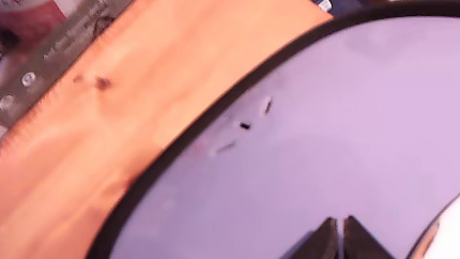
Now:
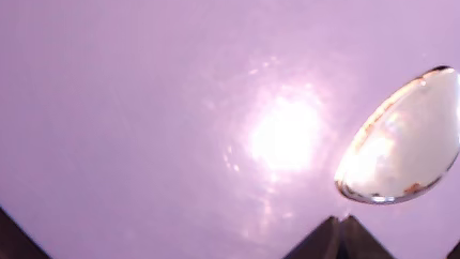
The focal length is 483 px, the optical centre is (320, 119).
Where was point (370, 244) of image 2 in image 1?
on the gripper
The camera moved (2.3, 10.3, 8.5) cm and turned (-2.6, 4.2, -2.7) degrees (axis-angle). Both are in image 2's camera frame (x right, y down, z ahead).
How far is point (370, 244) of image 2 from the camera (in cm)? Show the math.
In image 1: it moves with the camera, so can't triangulate
Depth: about 11.1 cm
